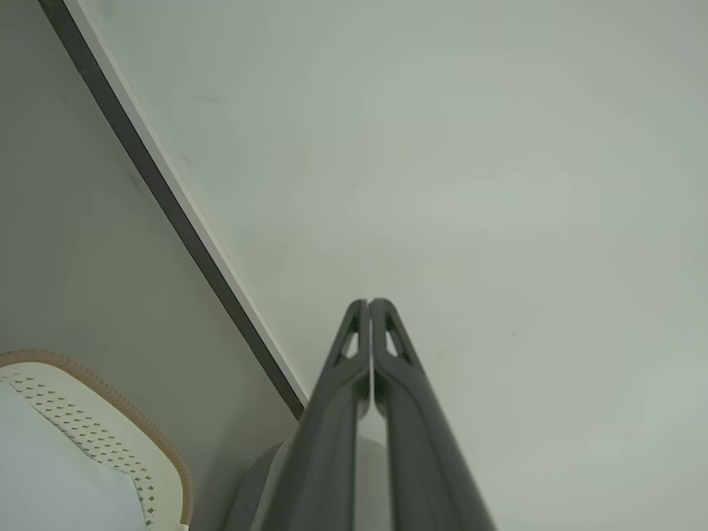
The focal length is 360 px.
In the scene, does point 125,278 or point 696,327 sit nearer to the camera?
point 125,278

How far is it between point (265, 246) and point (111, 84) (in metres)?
0.362

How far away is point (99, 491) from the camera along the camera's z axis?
41.5cm

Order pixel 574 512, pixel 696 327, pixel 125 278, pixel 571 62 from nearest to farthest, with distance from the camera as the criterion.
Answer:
pixel 571 62
pixel 125 278
pixel 696 327
pixel 574 512

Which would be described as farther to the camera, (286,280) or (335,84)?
(286,280)

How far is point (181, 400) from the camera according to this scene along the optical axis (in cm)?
64.2

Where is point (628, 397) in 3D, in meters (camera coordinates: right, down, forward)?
(0.656, 0.316, 0.810)

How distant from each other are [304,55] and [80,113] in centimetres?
37.4

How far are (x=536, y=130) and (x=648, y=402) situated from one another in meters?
0.728

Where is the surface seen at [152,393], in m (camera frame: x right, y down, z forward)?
(-0.335, 0.213, 0.588)

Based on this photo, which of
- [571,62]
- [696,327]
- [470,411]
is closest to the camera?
[571,62]

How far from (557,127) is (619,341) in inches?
19.21

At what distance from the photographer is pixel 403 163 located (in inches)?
23.99

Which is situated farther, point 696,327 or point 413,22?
point 696,327

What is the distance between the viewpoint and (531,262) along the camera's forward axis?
26.48 inches

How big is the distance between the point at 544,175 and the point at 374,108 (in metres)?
0.302

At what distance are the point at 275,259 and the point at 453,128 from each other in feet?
1.346

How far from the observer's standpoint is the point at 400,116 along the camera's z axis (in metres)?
0.575

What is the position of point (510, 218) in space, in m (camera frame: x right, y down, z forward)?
(0.279, -0.084, 0.636)

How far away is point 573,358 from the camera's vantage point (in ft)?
2.525

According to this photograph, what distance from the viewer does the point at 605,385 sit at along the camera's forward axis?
0.799 meters

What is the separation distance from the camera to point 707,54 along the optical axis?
0.477m

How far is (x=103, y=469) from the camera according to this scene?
428 mm
